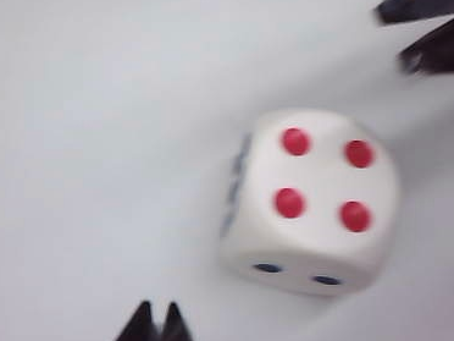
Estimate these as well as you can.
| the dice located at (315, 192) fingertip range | 0.185 m |
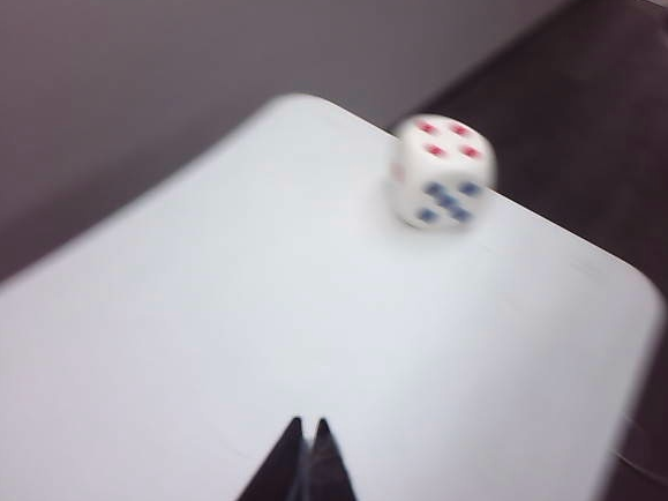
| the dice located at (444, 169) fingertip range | 0.391 m |
